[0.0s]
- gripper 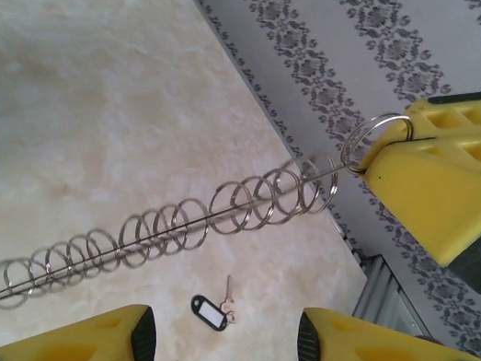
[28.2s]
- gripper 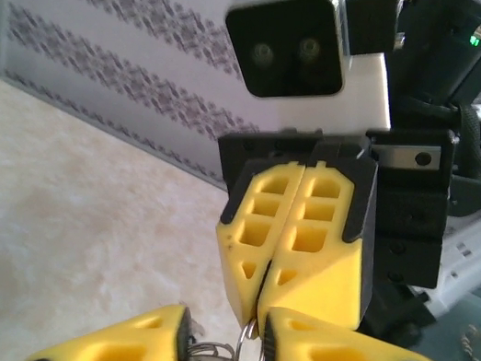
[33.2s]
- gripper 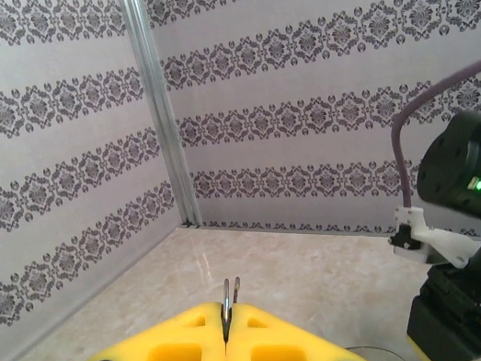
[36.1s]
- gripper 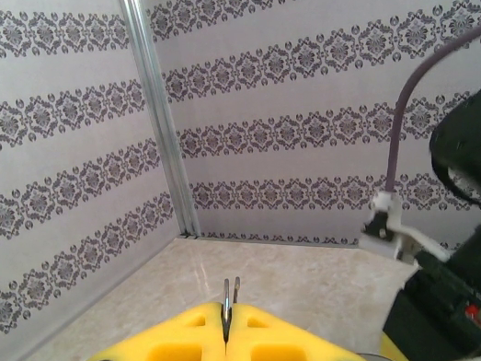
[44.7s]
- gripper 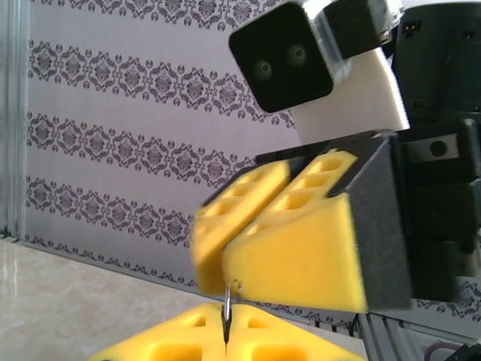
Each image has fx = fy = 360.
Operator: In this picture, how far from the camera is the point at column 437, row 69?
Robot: 0.190 metres
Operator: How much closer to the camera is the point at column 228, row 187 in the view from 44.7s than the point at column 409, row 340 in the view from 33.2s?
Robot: 0.171 metres
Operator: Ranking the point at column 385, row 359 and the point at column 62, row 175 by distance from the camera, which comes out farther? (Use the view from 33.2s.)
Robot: The point at column 62, row 175
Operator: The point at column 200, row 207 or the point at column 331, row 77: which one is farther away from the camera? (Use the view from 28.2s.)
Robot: The point at column 200, row 207
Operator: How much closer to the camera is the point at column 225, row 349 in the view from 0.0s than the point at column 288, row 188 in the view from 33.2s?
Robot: 0.409 metres
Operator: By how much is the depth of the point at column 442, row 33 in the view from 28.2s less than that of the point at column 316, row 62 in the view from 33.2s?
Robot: 0.472 metres
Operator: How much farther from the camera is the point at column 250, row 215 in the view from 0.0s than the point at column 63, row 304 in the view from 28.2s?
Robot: 0.116 metres
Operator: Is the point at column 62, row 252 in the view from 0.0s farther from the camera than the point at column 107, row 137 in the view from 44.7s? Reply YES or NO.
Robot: NO
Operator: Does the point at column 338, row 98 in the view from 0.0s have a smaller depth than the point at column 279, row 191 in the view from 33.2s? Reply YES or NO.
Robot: YES
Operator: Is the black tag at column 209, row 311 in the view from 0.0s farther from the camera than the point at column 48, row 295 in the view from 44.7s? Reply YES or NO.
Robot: NO
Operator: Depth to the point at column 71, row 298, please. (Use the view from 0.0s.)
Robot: 0.292 metres
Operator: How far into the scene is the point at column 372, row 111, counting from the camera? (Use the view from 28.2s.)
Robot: 0.156 metres
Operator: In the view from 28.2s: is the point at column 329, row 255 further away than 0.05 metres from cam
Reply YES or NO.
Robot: YES
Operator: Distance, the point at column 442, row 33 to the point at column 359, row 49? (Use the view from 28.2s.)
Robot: 0.086 metres
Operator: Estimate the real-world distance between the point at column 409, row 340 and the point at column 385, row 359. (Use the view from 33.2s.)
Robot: 0.087 metres
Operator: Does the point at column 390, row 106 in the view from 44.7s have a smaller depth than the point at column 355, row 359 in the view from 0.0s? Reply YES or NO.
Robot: NO
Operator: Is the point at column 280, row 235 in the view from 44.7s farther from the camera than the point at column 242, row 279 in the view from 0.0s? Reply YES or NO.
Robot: NO
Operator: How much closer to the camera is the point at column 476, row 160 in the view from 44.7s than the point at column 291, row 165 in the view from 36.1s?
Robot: 0.625 metres
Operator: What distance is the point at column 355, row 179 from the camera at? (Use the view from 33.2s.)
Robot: 0.712 metres
